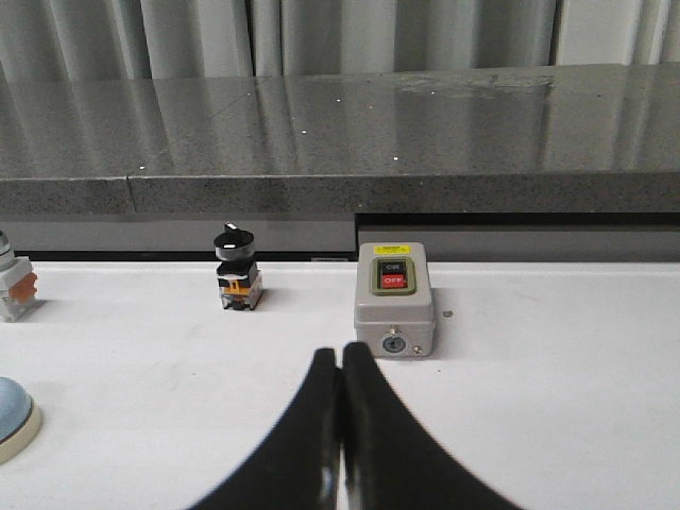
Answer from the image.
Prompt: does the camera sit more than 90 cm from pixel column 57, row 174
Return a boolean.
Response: False

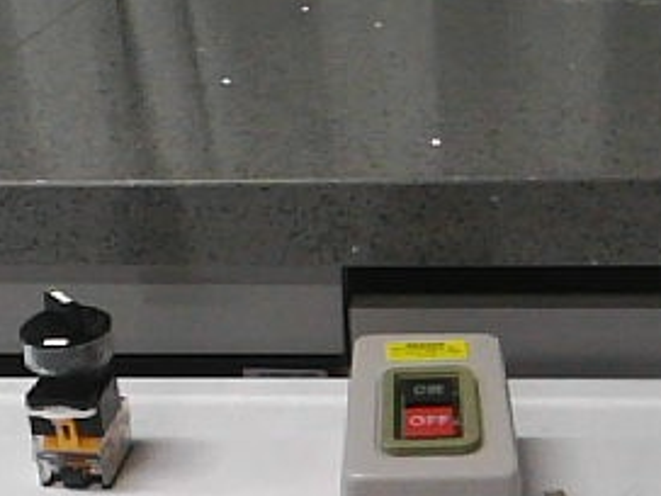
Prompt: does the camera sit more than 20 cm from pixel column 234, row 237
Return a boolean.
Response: True

